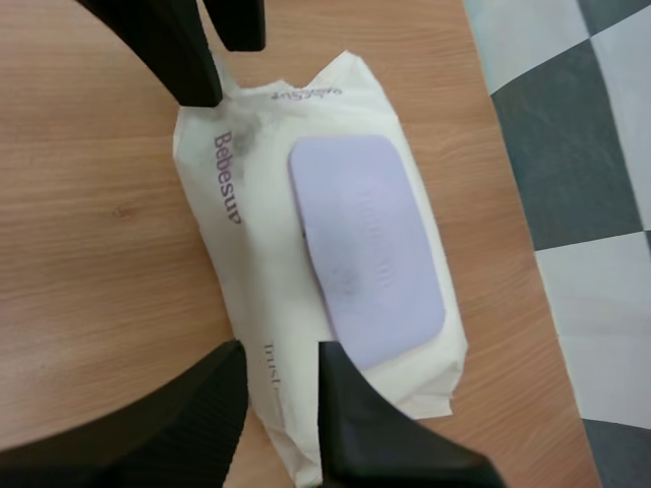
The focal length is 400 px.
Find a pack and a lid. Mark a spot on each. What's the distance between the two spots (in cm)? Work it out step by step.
Pack: pixel (249, 235), depth ≈ 18.0 cm
Lid: pixel (366, 249), depth ≈ 19.0 cm
Difference across the image ≈ 5.5 cm
Depth difference = 19.0 − 18.0 = 1.0 cm
Straight-line distance = √(difference across the image² + depth difference²) = √(5.5² + 1.0²) = 5.6 cm
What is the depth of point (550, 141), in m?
0.340
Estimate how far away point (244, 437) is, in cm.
22.4
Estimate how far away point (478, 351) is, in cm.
31.3
